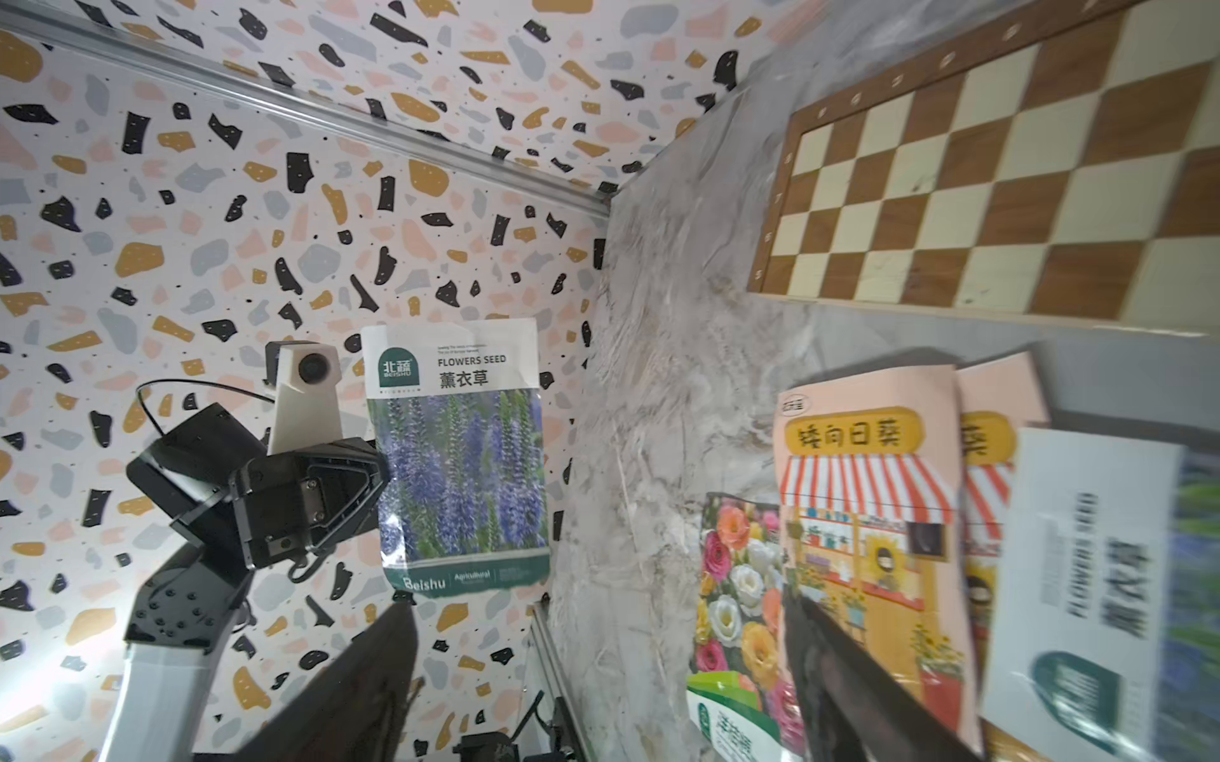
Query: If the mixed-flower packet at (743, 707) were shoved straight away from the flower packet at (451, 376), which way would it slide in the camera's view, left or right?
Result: Right
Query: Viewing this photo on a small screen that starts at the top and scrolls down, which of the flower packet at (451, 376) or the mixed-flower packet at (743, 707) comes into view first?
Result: The flower packet
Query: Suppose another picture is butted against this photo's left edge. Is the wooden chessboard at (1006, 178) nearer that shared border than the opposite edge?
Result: No
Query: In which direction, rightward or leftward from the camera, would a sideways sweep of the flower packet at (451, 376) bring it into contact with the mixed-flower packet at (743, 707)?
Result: Rightward
